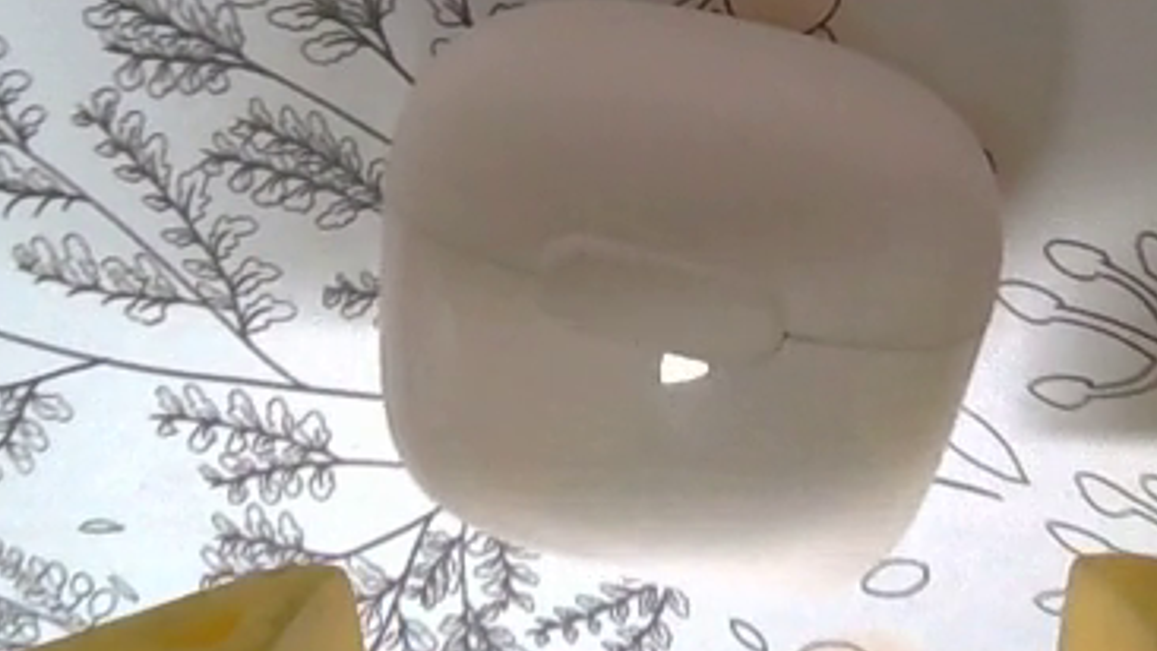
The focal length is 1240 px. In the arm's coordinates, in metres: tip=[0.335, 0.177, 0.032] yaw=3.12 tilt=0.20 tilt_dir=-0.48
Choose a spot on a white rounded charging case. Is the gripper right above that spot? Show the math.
White rounded charging case: at (693, 251)
Where the gripper would land: (723, 577)
Gap right in the picture ≈ -0.002 m
Gap up in the picture ≈ 0.029 m
Picture right, in the arm's axes = (cos(yaw), sin(yaw)) = (cos(3.12), sin(3.12)) = (-1.000, 0.022)
Picture up, in the arm's axes = (-sin(yaw), cos(yaw)) = (-0.022, -1.000)
Move = gap right × picture right + gap up × picture up = -0.002 × (-1.000, 0.022) + 0.029 × (-0.022, -1.000) = (0.001, -0.029) m
New position = tip + move = (0.335, 0.177) + (0.001, -0.029) = (0.336, 0.148) m
Length of the move = √(0.001² + (-0.029)²) = 0.029 m
Lined up (within 0.02 m)? 0.029 ≥ 0.02, so no
